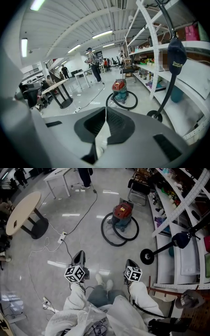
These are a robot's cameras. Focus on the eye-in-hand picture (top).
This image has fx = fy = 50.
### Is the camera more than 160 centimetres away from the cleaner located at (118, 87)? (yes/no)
no

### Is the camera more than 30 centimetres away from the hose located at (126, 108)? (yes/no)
yes

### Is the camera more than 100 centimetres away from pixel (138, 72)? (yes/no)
yes

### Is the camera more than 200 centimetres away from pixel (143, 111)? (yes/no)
no

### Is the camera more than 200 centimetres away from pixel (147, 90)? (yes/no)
no

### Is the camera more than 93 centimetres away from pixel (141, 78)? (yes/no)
yes

